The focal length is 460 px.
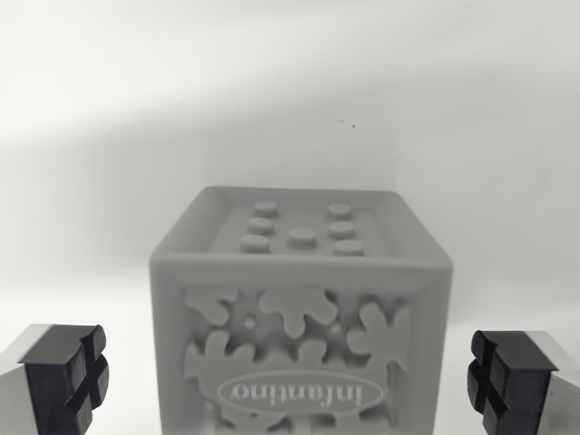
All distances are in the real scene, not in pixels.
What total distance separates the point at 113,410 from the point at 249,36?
12.9 cm

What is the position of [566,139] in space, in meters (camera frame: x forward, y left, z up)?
(0.127, -0.074, 0.022)

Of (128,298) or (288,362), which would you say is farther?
(128,298)

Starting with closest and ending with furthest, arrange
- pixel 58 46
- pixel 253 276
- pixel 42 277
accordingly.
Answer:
pixel 253 276 → pixel 58 46 → pixel 42 277

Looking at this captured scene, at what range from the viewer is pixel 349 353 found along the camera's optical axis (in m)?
0.091

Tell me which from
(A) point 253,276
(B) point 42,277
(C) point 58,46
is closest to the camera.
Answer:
(A) point 253,276

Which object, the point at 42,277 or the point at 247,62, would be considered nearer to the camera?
the point at 247,62

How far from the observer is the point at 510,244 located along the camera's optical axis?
0.447 feet

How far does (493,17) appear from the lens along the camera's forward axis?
0.386 feet

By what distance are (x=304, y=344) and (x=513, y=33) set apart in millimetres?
95

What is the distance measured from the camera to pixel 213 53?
0.399 ft

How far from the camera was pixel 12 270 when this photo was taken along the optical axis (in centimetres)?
14.2

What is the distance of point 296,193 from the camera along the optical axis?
13.2 cm

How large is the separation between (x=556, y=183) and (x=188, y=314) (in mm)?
107

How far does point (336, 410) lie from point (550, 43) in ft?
0.345

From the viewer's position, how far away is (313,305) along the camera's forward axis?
0.086m

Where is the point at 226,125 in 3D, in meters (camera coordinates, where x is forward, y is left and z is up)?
(0.127, 0.020, 0.026)

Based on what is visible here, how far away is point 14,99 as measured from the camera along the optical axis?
12.6 cm

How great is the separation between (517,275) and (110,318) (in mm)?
127

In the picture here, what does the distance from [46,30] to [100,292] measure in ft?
0.248

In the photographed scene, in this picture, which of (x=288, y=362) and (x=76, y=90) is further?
(x=76, y=90)

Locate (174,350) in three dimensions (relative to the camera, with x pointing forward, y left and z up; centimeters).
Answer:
(8.9, 2.4, -2.5)

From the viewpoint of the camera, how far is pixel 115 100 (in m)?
0.126
